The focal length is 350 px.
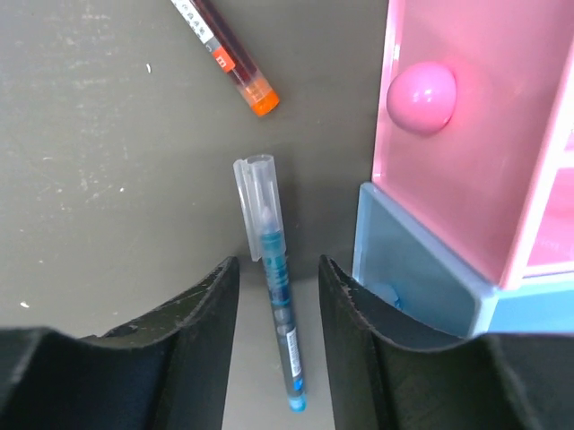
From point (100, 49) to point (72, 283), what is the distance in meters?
0.09

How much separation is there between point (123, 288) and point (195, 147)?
68 millimetres

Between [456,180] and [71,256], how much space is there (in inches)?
5.46

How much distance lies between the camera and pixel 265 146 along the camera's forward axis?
0.13m

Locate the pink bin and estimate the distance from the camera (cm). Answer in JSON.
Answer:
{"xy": [466, 143], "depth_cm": 8.5}

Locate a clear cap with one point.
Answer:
(269, 224)

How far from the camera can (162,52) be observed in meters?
0.11

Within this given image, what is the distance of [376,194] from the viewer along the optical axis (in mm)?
133

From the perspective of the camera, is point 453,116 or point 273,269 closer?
point 453,116

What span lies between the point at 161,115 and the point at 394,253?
93 millimetres

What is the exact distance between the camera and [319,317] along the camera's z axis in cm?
17.2

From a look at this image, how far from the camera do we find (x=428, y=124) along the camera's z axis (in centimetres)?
9.5

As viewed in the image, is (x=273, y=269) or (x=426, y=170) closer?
(x=426, y=170)

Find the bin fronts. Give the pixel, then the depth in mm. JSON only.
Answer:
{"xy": [421, 260], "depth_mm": 103}

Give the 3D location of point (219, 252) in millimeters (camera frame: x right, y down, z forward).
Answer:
(-28, 14, 147)

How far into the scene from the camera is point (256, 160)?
131mm

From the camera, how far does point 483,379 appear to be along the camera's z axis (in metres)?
0.03

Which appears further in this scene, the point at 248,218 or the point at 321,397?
the point at 321,397

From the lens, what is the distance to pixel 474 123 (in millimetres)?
81

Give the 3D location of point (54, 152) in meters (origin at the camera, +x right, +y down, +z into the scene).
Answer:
(-0.080, -0.023, 0.120)
